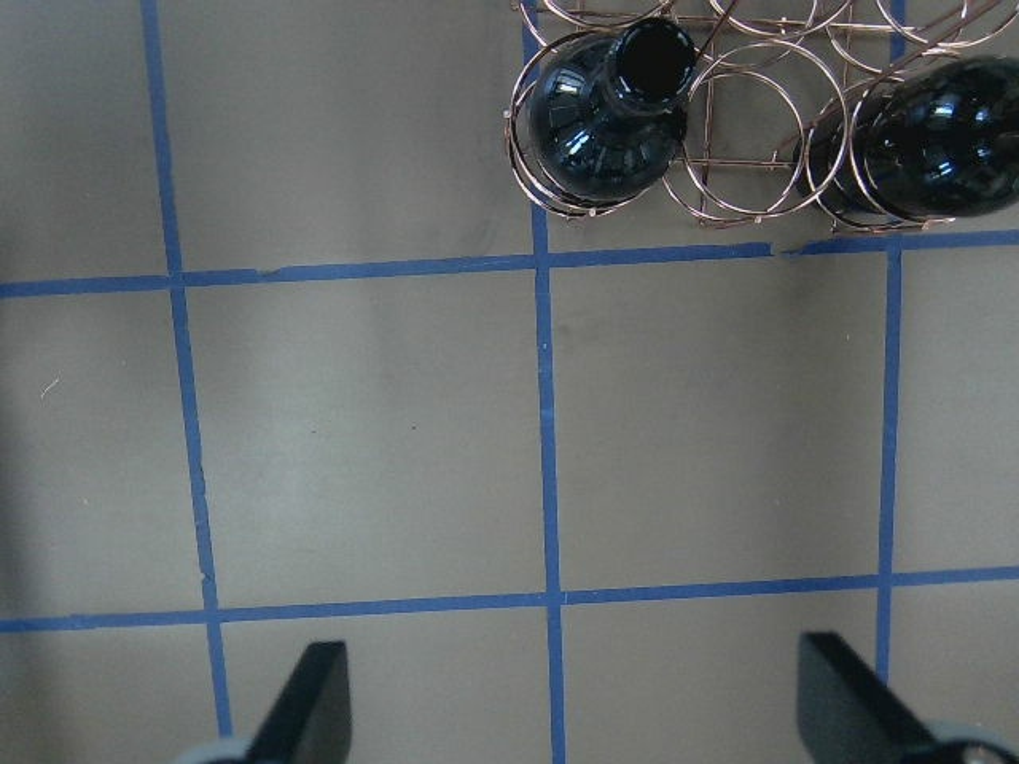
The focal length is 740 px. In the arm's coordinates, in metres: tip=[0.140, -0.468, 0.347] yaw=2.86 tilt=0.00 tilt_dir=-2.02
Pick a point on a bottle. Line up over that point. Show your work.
Bottle: at (935, 144)
Going straight down, the gripper lands at: (532, 420)
Offset right in the image ~ 0.178 m
Offset up in the image ~ 0.146 m
Image right, in the arm's axes = (cos(yaw), sin(yaw)) = (cos(2.86), sin(2.86)) = (-0.961, 0.278)
Image up, in the arm's axes = (-sin(yaw), cos(yaw)) = (-0.278, -0.961)
Move = offset right * image right + offset up * image up = 0.178 * (-0.961, 0.278) + 0.146 * (-0.278, -0.961) = (-0.212, -0.091) m
New position = tip + move = (0.140, -0.468) + (-0.212, -0.091) = (-0.072, -0.559) m
Distance to move = sqrt((-0.212)**2 + (-0.091)**2) = 0.231 m
Lined up already (within 0.02 m)? 0.231 >= 0.02, so no
